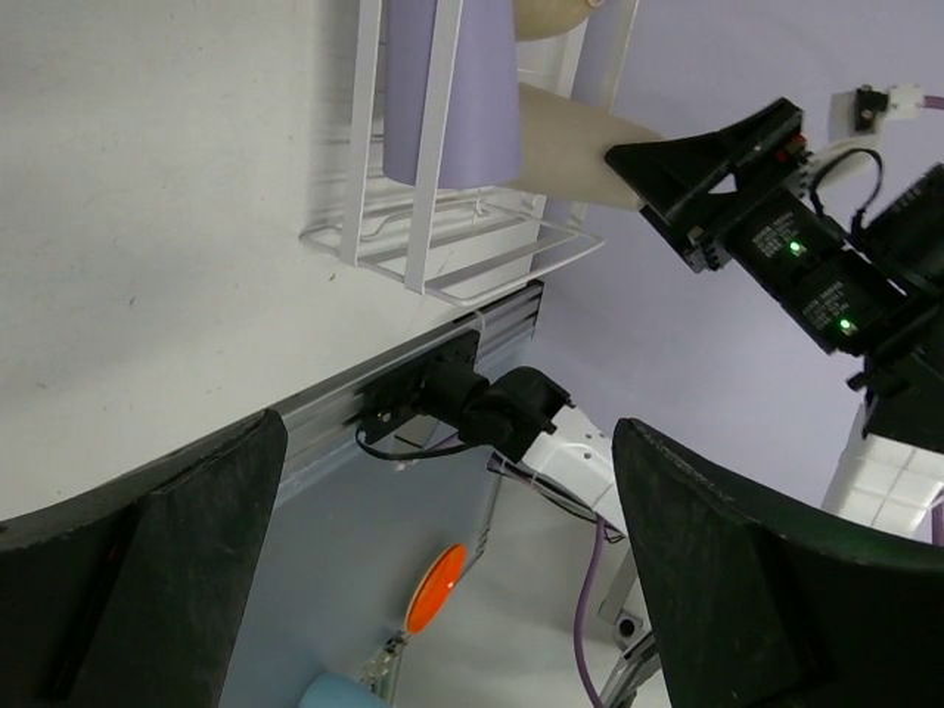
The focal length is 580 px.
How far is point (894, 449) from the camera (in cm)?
37.4
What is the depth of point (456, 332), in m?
0.659
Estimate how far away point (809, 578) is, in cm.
6.3
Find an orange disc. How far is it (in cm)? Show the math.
Pixel: (437, 586)
Endpoints: (410, 631), (461, 545)
Apparent size = √((461 − 410)² + (631 − 545)²) = 100 px
True size ≈ 14.9 cm
Depth = focal length × true size ÷ apparent size = 580 × 14.9 ÷ 100 = 86.4 cm
